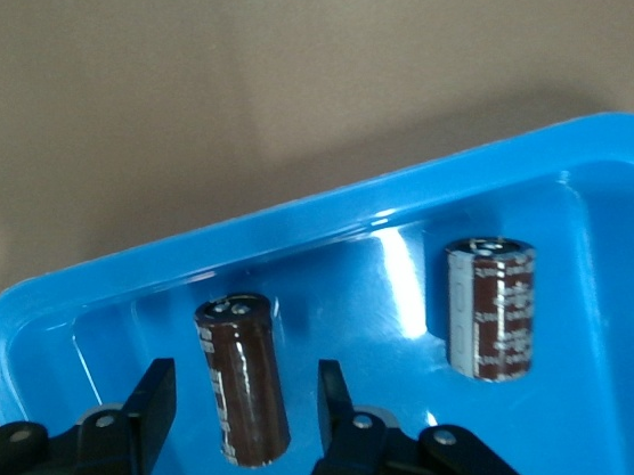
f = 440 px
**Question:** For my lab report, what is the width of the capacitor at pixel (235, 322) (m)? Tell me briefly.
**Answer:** Width-wise, the capacitor at pixel (235, 322) comes in at 0.024 m.

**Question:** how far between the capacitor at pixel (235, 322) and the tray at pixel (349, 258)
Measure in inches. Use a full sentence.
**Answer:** The segment joining the capacitor at pixel (235, 322) and the tray at pixel (349, 258) has a length of 2.2 in.

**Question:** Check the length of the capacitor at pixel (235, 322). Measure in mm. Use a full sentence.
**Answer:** Tip to tip, the capacitor at pixel (235, 322) measures about 64 mm.

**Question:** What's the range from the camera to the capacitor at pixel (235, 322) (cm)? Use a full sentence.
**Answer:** The distance between the lens and the capacitor at pixel (235, 322) is 15.0 cm.

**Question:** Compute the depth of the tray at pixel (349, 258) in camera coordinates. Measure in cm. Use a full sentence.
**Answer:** Looking through the camera, the tray at pixel (349, 258) is about 17.8 cm away.

